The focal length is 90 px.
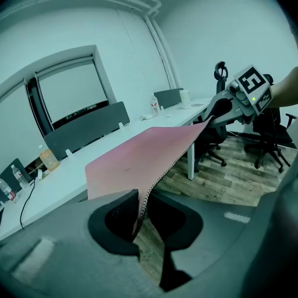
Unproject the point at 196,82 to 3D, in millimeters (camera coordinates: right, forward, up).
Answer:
(847, 1222, 1133)

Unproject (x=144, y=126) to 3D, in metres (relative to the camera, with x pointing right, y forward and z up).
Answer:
(-0.037, 0.661, 0.178)

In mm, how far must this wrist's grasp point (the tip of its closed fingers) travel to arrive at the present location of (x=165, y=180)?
1062

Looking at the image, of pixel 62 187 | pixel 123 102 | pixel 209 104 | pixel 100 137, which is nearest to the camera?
pixel 209 104

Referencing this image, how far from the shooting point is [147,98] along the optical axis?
107.0 centimetres

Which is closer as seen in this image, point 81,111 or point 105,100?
point 81,111

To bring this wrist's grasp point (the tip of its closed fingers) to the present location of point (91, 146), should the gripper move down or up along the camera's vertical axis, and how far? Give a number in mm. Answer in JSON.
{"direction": "up", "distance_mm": 71}

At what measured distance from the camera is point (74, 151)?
619 millimetres

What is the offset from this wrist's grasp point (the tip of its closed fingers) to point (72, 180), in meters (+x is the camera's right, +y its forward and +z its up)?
(-0.310, 0.163, -0.084)

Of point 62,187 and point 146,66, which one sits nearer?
point 62,187

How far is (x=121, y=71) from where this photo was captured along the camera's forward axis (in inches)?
29.87

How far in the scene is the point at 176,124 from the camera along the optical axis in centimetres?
48.4

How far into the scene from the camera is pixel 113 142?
1.710 feet

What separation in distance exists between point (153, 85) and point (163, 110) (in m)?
0.472

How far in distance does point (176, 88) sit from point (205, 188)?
63.03 inches

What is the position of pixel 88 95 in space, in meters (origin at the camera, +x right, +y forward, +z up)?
(-0.674, 0.757, 0.605)

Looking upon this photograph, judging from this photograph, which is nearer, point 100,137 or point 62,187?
point 62,187

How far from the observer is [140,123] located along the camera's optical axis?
0.758 m

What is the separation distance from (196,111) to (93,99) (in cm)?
106.1

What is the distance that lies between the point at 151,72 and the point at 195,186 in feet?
5.246

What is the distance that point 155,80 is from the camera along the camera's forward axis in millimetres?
1098

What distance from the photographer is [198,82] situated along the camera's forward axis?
1199 mm

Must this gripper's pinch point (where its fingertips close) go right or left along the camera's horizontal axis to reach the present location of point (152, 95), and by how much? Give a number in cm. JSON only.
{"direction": "right", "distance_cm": 4.5}

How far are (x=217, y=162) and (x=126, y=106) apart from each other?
1.364 metres

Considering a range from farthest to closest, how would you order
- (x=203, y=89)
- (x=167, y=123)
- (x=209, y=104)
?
(x=203, y=89)
(x=167, y=123)
(x=209, y=104)

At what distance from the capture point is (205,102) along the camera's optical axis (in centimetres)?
89.4

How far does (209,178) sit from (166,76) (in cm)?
166.7
